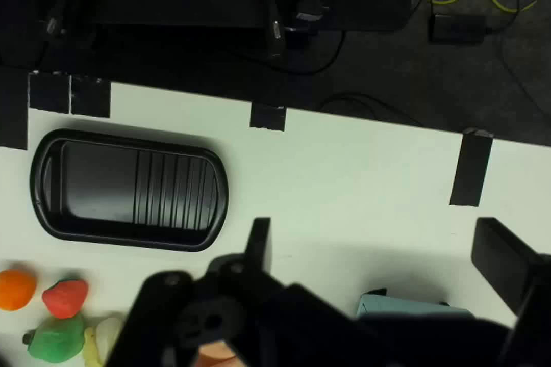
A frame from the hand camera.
The span of the black grill pan from edge to edge is 0.150m.
Measured point to point, the black grill pan seen at (127,190) and the pear seen at (58,340) are 0.231m apart.
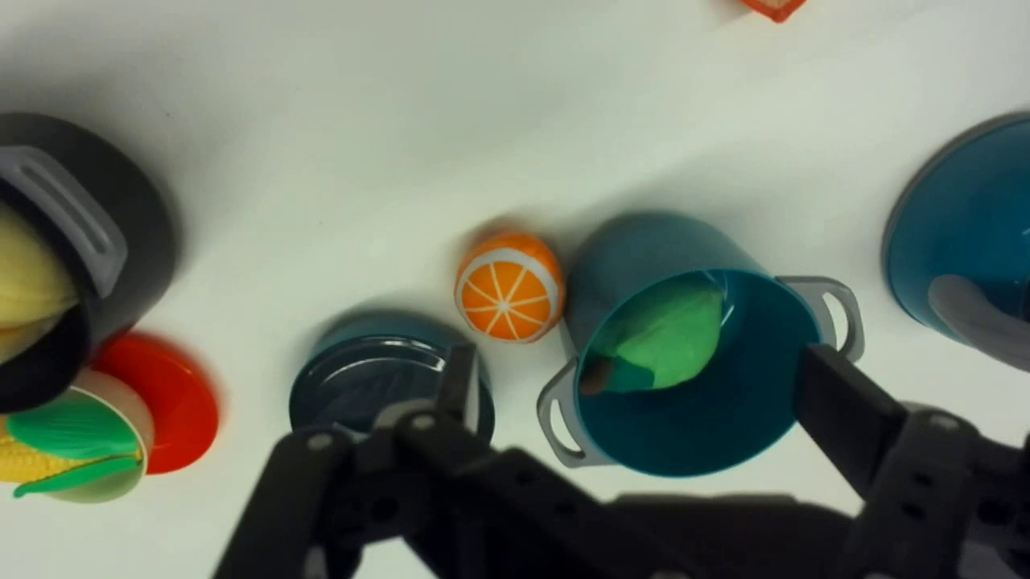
The span of the orange slice toy seen at (508,298) from edge to edge is 0.054m.
Measured point to point, the pear plush toy seen at (677,334) and the orange slice toy seen at (508,298) are 0.081m apart.
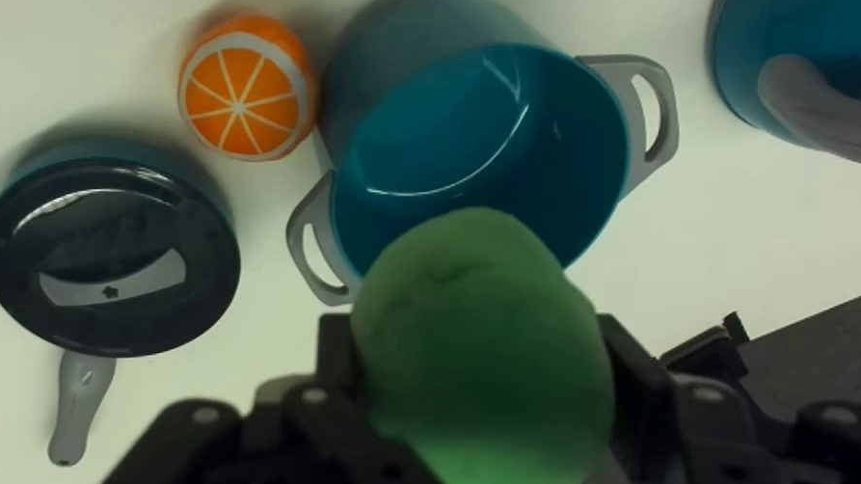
The span of the orange-slice toy seen at (244,93) from edge to edge is 0.053m.
Measured point to point, the orange-slice toy seen at (244,93) and the lidded pan seen at (113,248) are 0.095m apart.
